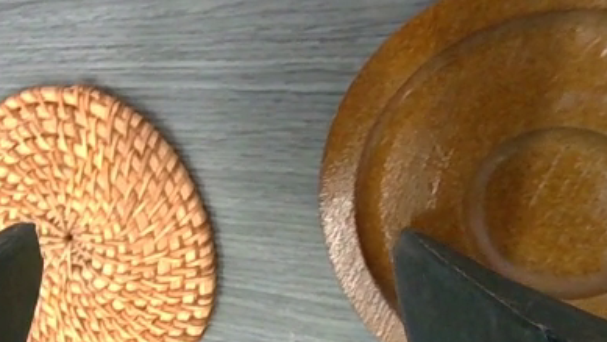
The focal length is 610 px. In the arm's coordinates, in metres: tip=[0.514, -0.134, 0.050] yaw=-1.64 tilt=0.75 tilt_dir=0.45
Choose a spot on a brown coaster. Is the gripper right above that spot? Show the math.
Brown coaster: at (67, 161)
Going straight down, the gripper lands at: (262, 207)
Error right in the picture ≈ -0.066 m
Error up in the picture ≈ 0.006 m
Picture right, in the arm's axes = (cos(yaw), sin(yaw)) = (cos(-1.64), sin(-1.64)) = (-0.069, -0.998)
Picture up, in the arm's axes = (-sin(yaw), cos(yaw)) = (0.998, -0.069)
Move = error right × picture right + error up × picture up = -0.066 × (-0.069, -0.998) + 0.006 × (0.998, -0.069) = (0.011, 0.065) m
Target = tip + move = (0.514, -0.134) + (0.011, 0.065) = (0.525, -0.069) m
Length of the move = √(0.011² + 0.065²) = 0.066 m
Lined up (within 0.02 m)? 0.066 ≥ 0.02, so no
